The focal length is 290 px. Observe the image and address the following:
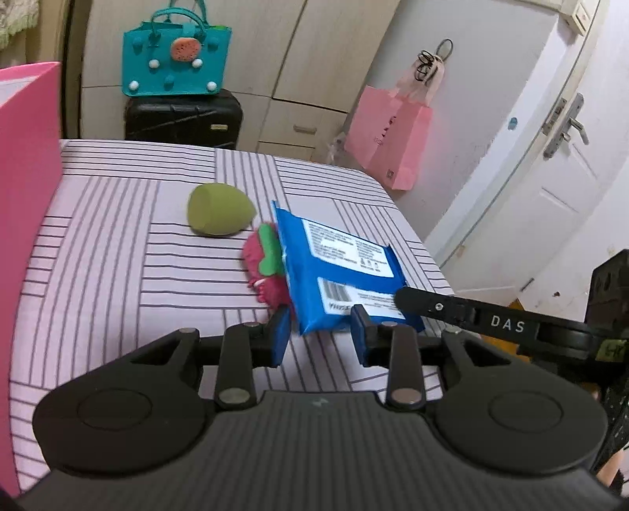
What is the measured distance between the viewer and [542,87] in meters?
0.48

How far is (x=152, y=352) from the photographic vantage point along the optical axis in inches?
3.01

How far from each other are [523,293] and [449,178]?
3.579 feet

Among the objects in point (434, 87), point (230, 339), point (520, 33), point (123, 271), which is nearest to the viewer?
point (230, 339)

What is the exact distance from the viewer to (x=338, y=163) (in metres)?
1.15

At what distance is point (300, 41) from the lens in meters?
0.85

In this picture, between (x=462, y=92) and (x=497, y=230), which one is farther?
(x=497, y=230)

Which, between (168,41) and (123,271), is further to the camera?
(168,41)

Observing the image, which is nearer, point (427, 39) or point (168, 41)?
point (168, 41)

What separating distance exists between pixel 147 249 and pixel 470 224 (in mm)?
836

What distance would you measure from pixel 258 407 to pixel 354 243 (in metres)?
0.17

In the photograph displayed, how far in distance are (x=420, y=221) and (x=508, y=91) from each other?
1.491 feet

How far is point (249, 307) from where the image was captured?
7.40 inches

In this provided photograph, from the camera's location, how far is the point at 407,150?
771mm

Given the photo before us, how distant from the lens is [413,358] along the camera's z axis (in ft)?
0.26

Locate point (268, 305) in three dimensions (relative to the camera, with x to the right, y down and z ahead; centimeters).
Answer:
(-3.3, 4.2, 19.4)

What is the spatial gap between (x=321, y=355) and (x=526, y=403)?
14.5 cm

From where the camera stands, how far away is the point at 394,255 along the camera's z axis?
251 millimetres

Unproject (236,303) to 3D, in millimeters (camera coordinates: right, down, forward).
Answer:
(-53, 40, 186)

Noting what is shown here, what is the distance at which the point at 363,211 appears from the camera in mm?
330

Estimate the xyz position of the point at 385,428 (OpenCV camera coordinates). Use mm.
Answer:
(14, 38, 50)

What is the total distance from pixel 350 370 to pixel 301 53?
1.04 meters

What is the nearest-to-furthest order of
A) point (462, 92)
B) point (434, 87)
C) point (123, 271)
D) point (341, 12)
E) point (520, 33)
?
1. point (123, 271)
2. point (520, 33)
3. point (462, 92)
4. point (434, 87)
5. point (341, 12)
